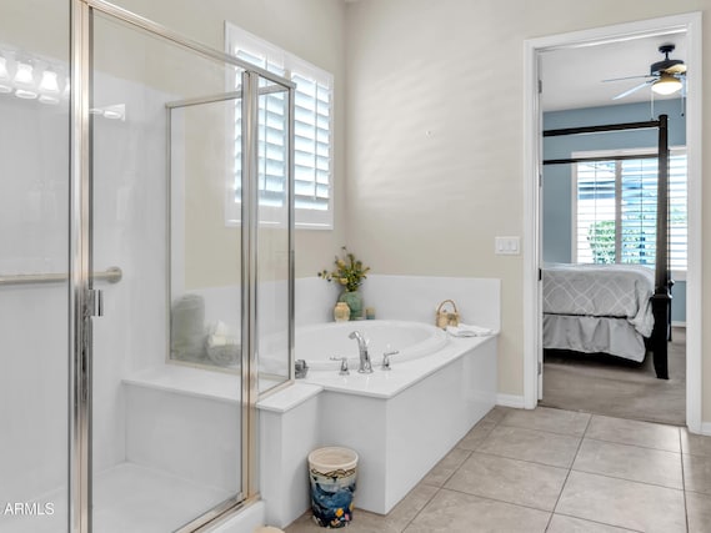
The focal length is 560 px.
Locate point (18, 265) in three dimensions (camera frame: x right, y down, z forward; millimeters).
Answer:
(-896, -3, 1502)

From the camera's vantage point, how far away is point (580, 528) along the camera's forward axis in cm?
201

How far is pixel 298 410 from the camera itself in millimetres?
2133

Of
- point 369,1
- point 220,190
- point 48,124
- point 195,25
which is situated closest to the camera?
point 48,124

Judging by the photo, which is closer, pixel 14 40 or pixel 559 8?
pixel 14 40

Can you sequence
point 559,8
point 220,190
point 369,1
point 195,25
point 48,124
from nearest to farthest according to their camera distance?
point 48,124
point 220,190
point 195,25
point 559,8
point 369,1

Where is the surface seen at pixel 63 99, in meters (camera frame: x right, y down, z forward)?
(-0.78, -0.44, 1.50)

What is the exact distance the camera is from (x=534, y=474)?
2483 millimetres

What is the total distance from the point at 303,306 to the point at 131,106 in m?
2.23

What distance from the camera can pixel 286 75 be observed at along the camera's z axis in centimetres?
352

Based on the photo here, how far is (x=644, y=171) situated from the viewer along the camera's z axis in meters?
6.85

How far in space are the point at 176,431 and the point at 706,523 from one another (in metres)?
1.94

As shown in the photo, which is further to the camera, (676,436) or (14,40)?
(676,436)

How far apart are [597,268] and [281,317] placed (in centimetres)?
360

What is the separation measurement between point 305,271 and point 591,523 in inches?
90.5

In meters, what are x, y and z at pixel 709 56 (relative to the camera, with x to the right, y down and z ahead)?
(1.89, -1.12, 2.96)

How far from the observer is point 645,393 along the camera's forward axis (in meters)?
3.79

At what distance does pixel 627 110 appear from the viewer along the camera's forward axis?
22.2 ft

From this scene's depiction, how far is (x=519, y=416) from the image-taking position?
3343 millimetres

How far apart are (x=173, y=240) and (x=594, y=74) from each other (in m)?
5.21

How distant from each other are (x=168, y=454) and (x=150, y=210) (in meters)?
0.78

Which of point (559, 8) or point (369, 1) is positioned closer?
point (559, 8)

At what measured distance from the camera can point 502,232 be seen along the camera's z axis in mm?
3580
